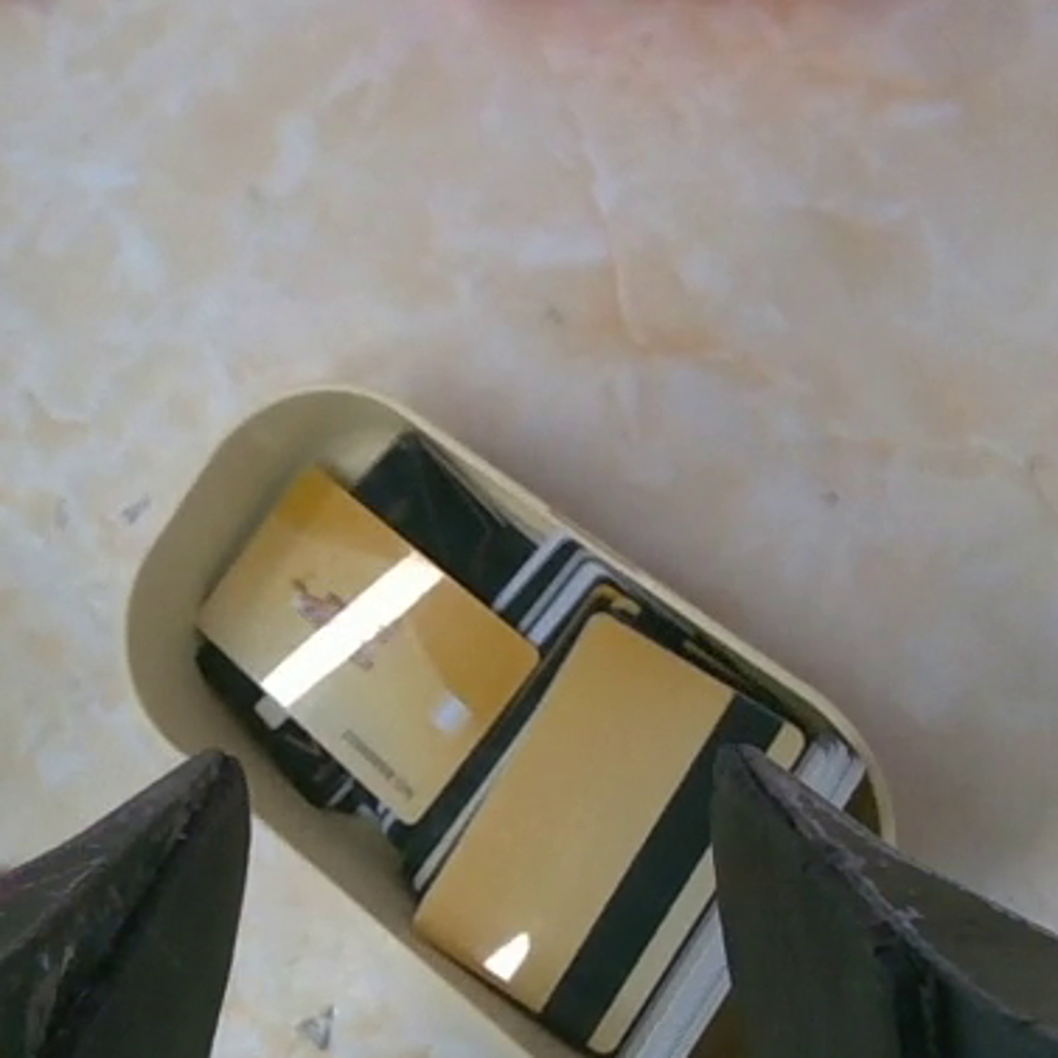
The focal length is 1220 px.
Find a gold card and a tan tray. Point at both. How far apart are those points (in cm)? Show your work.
Gold card: at (374, 649), depth ≈ 30.8 cm
Tan tray: at (332, 427), depth ≈ 31.7 cm
Difference in the image plane ≈ 5.9 cm
Depth difference = 31.7 - 30.8 = 0.9 cm
Distance = √(difference in the image plane² + depth difference²) = √(5.9² + 0.9²) = 6.0 cm
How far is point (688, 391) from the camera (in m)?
0.311
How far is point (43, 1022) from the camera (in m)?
0.081
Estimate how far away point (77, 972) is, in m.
0.087
